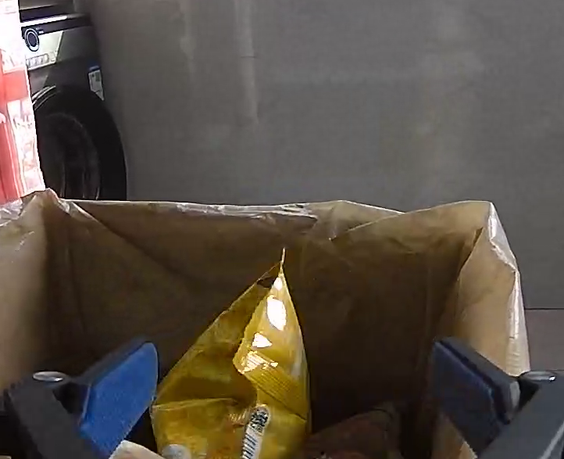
pixel of the washing machine: (69, 126)
box position in the image: (139, 267)
